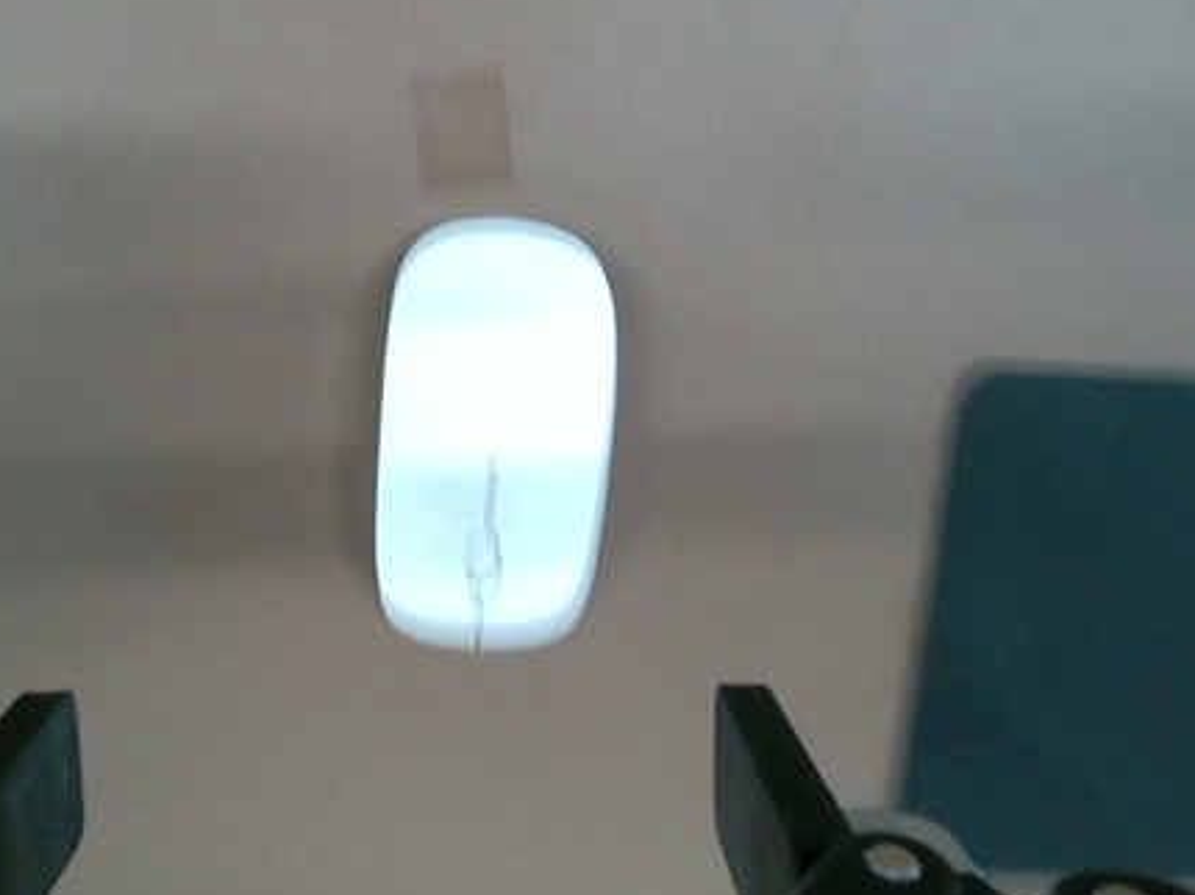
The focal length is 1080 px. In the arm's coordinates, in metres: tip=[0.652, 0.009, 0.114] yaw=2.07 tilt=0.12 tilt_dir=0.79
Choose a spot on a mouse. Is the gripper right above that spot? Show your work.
Mouse: at (498, 434)
Where the gripper would land: (414, 448)
Gap right in the picture ~ 0.022 m
Gap up in the picture ~ 0.003 m
Picture right, in the arm's axes = (cos(yaw), sin(yaw)) = (cos(2.07), sin(2.07)) = (-0.479, 0.878)
Picture up, in the arm's axes = (-sin(yaw), cos(yaw)) = (-0.878, -0.479)
Move = gap right * picture right + gap up * picture up = 0.022 * (-0.479, 0.878) + 0.003 * (-0.878, -0.479) = (-0.013, 0.018) m
New position = tip + move = (0.652, 0.009) + (-0.013, 0.018) = (0.639, 0.027) m
Length of the move = sqrt((-0.013)**2 + 0.018**2) = 0.022 m
Lined up (within 0.02 m)? 0.022 >= 0.02, so no
